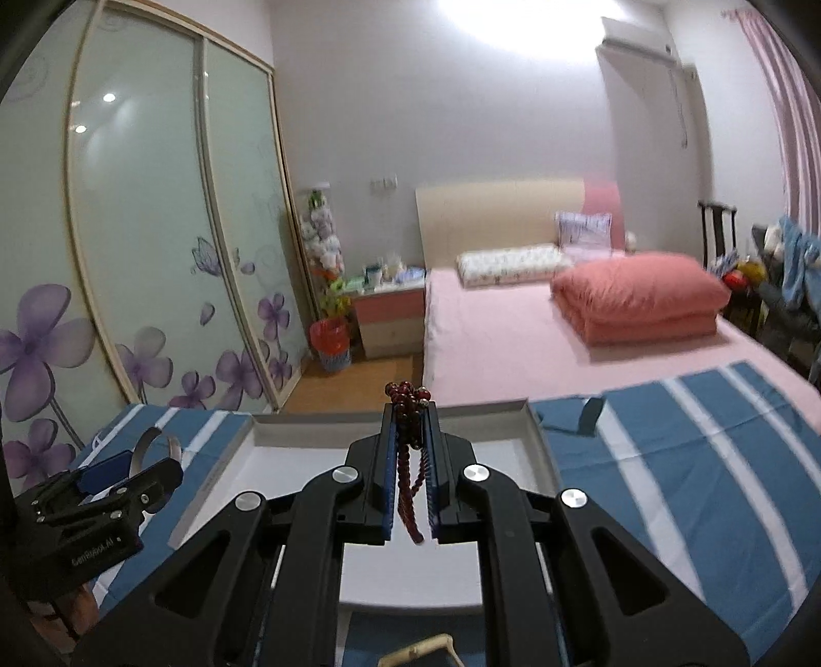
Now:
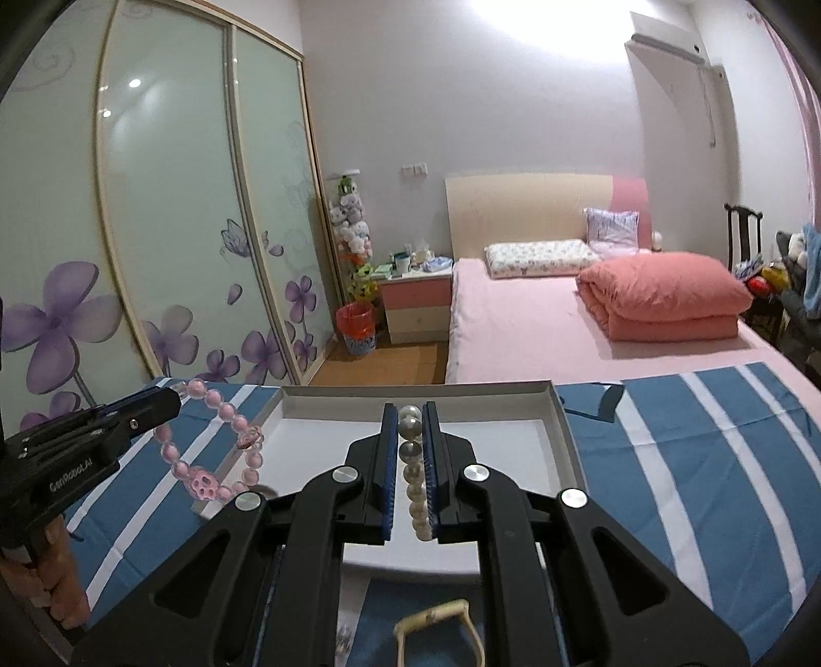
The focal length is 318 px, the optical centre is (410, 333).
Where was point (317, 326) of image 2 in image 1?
[292, 343]
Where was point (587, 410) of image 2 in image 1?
[567, 426]
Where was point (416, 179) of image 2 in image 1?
[386, 191]
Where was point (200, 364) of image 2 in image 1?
[176, 386]
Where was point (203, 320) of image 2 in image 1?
[176, 342]
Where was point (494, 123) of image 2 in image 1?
[464, 132]
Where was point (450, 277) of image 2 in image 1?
[423, 289]
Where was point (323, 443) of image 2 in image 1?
[296, 472]
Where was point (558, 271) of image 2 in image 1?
[531, 277]
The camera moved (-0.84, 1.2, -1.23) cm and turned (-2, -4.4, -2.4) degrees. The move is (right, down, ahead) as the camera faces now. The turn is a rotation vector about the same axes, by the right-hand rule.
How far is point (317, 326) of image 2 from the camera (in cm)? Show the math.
Match in image 1: (292, 343)
Lens distortion: small
Without the rotation = (292, 343) rotated by (2, 4.4, 2.4) degrees = (319, 327)
Shift in x = 319 - 317 = 2 px, too small to triangulate
Depth ≈ 202.4 cm
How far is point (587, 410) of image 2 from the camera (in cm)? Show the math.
Match in image 1: (567, 426)
Lens distortion: too large to triangulate
Depth ≈ 30.4 cm
